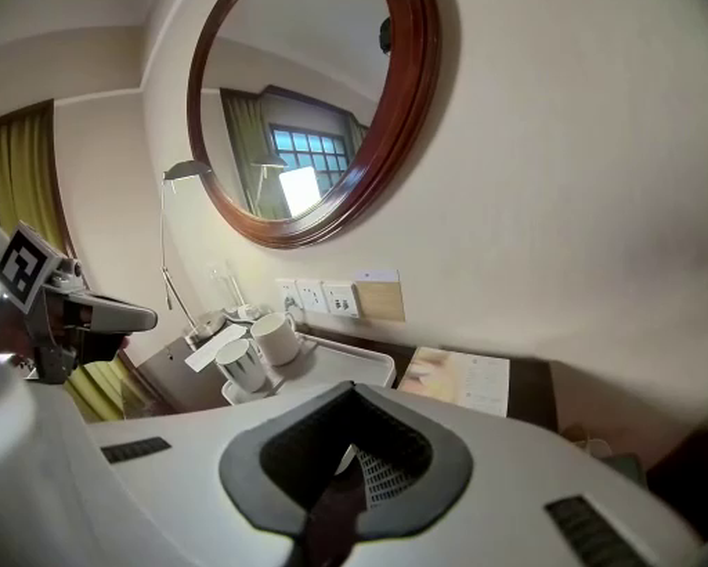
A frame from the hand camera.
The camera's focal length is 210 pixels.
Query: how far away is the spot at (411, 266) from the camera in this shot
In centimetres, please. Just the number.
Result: 36.9
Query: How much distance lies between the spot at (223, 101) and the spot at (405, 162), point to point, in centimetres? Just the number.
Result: 54.8
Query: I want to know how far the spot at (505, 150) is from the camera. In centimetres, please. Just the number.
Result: 21.3
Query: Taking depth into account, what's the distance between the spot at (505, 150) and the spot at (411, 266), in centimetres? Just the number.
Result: 23.7
